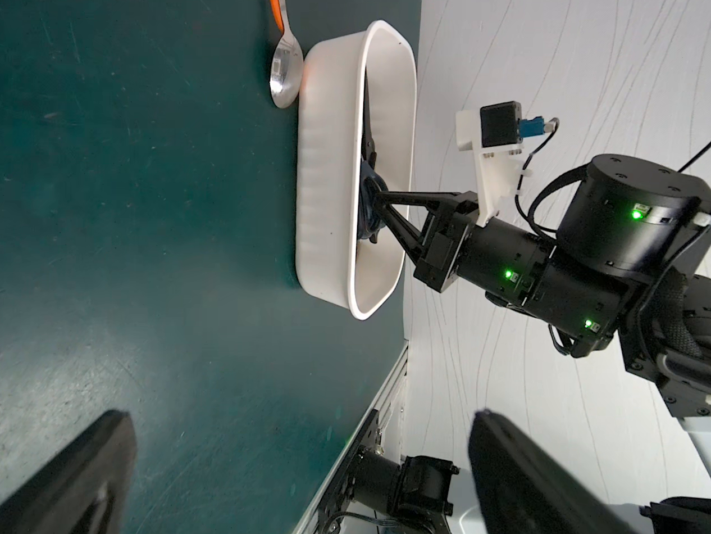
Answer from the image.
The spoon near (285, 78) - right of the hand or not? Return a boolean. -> False
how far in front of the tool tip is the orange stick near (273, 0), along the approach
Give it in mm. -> 248 millimeters
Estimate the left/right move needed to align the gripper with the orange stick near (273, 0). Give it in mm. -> 22 millimeters left
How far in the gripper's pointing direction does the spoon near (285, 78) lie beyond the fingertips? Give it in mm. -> 245 millimeters
